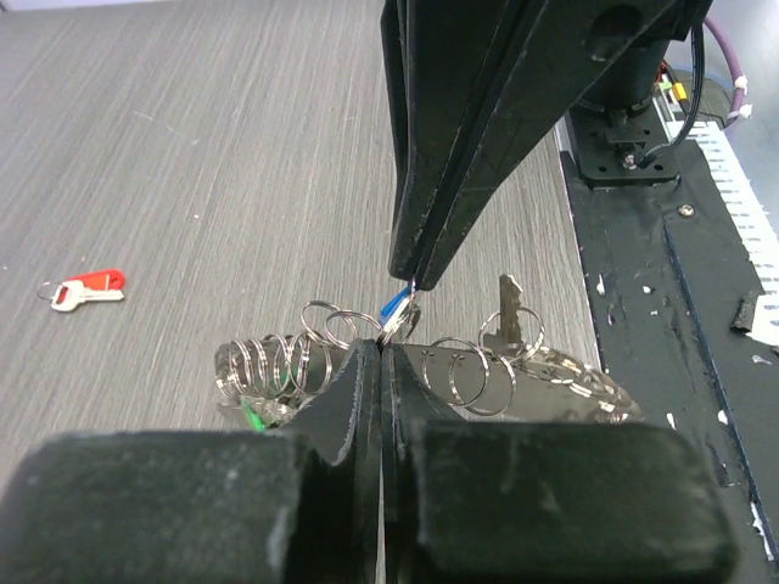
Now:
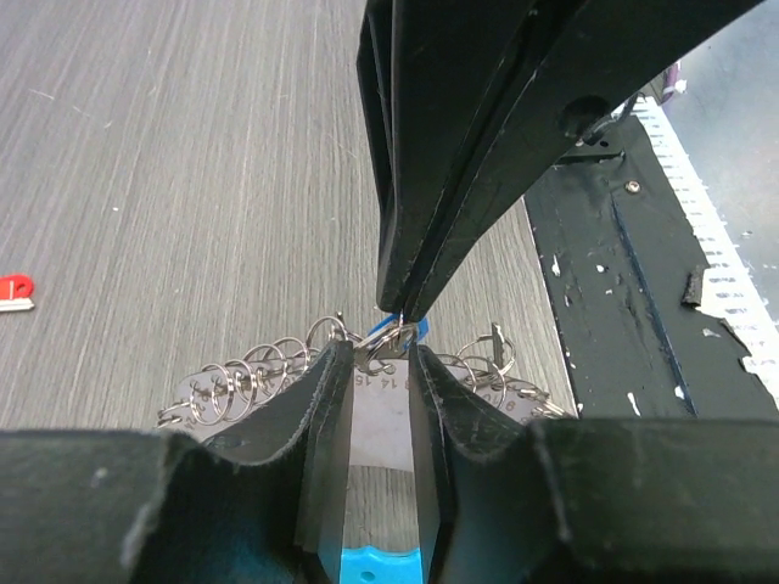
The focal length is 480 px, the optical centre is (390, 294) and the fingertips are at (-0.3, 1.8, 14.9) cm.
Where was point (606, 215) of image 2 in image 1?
[657, 238]
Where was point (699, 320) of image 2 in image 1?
[749, 346]
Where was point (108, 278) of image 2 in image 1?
[186, 276]
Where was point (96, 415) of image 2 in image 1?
[168, 395]
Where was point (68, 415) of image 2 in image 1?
[145, 393]
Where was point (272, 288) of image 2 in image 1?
[327, 293]
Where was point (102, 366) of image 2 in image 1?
[176, 353]
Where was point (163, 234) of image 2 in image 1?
[235, 240]
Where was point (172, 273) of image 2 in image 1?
[240, 274]
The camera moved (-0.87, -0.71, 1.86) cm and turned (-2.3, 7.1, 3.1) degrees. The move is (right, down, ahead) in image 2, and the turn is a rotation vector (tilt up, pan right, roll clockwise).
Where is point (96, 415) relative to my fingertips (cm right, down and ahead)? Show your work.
Same point in image 1: (168, 395)
Lens distortion: small
With the camera's turn undone = (168, 395) rotated by (2.3, -7.1, -3.1) degrees = (99, 395)
Shift in y = 395 - 415 = -20 px
Pixels from centre = 395 - 294 = 101 px
Depth = (focal length * move down - pixels from centre * move ahead) / shift = (480 * (-0.71) - 101 * 1.86) / (-20) = (-340.8 - 187.86) / (-20) = -528.66 / (-20) = 26.4 cm
Right of the camera ~ -16.4 cm
Down from the camera ~ 6.7 cm
Offset = (right, down, depth) - fingertips = (-16.4, 6.7, 26.4) - (-0.3, 1.8, 14.9) = (-16.1, 4.9, 11.5) cm
Would the fingertips close on that exact spot? no
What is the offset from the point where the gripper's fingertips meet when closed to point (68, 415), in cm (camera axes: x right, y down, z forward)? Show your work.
Same point in image 1: (145, 393)
Lens distortion: small
With the camera's turn undone = (145, 393) rotated by (2.3, -7.1, -3.1) degrees = (73, 395)
Shift in y = 395 - 415 = -20 px
Pixels from centre = 395 - 294 = 101 px
Depth = (focal length * move down - pixels from centre * move ahead) / shift = (480 * (-0.71) - 101 * 1.86) / (-20) = (-340.8 - 187.86) / (-20) = -528.66 / (-20) = 26.4 cm
Right of the camera ~ -18.0 cm
Down from the camera ~ 6.8 cm
Offset = (right, down, depth) - fingertips = (-18.0, 6.8, 26.4) - (-0.3, 1.8, 14.9) = (-17.7, 5.0, 11.5) cm
Would the fingertips close on that exact spot? no
